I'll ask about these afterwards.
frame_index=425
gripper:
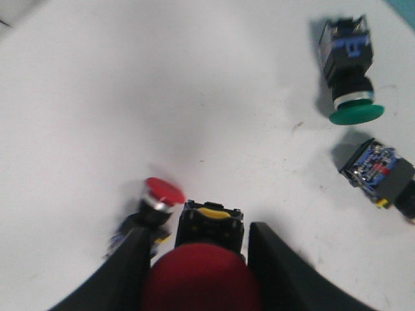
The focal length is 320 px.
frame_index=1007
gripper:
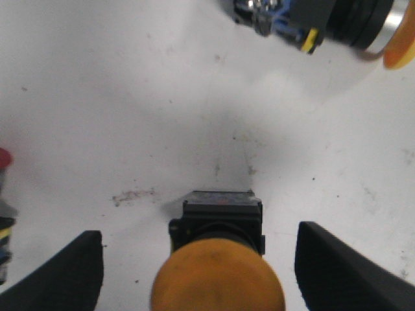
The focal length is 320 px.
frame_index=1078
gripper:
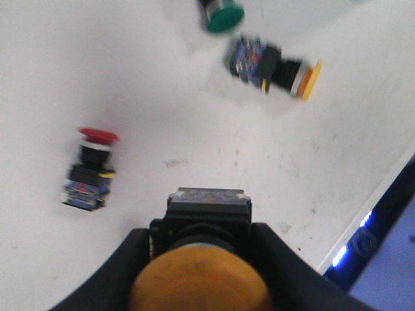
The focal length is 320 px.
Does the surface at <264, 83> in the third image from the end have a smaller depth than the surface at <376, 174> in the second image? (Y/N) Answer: N
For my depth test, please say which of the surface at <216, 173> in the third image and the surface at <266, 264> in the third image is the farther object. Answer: surface at <216, 173> in the third image
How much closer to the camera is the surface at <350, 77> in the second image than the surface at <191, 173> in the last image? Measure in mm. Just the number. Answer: 165
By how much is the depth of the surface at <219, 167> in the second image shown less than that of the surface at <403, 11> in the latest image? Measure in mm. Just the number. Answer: 131
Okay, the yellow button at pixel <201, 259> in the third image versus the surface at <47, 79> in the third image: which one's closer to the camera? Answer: yellow button at pixel <201, 259> in the third image
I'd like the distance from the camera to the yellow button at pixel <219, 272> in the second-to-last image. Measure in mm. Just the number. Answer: 95
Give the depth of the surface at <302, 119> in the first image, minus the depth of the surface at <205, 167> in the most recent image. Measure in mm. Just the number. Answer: -46
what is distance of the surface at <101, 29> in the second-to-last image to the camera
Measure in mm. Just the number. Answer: 166
